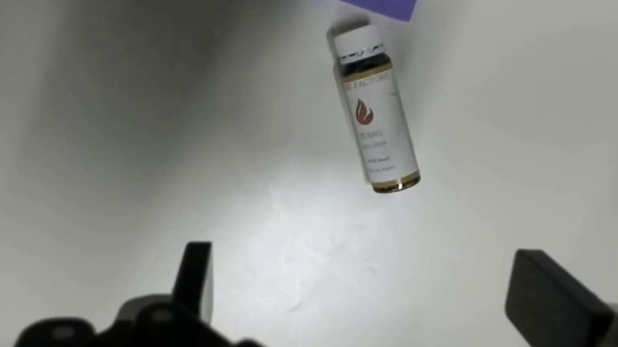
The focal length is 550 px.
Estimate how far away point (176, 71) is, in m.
0.270
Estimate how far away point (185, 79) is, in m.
0.271
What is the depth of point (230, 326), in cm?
29.9
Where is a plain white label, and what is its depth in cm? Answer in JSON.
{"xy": [387, 148], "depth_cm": 26.0}
